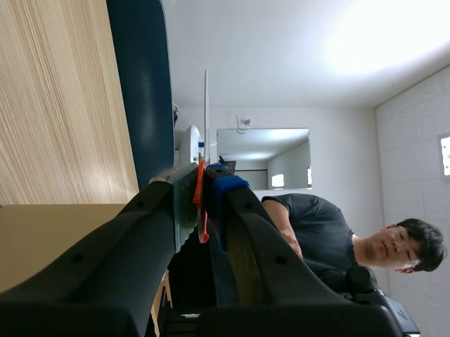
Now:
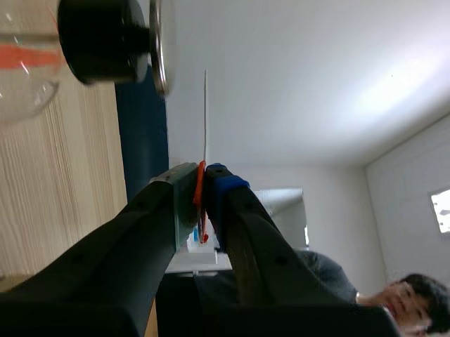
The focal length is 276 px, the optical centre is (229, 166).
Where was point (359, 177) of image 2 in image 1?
[368, 119]
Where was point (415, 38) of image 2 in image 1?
out of view
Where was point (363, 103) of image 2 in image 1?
[381, 36]
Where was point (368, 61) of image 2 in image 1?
out of view
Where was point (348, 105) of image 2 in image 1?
[365, 38]
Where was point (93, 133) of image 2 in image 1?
[85, 59]
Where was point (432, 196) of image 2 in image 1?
[442, 139]
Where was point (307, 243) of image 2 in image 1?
[310, 183]
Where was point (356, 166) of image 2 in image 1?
[365, 107]
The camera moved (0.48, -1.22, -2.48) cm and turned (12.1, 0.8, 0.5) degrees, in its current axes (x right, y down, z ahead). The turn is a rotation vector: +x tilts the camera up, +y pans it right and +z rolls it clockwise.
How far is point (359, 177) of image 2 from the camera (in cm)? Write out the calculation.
Match in image 1: (368, 119)
Lens distortion: small
Corrected for the turn = (368, 119) rotated by (-12.1, -0.8, -0.5) degrees = (361, 177)
Disparity in x = 361 - 359 = 2 px, too small to triangulate
Depth ≈ 282.9 cm
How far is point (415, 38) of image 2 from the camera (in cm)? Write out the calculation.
Match in image 1: out of view, so can't triangulate
Depth ≈ 123.2 cm
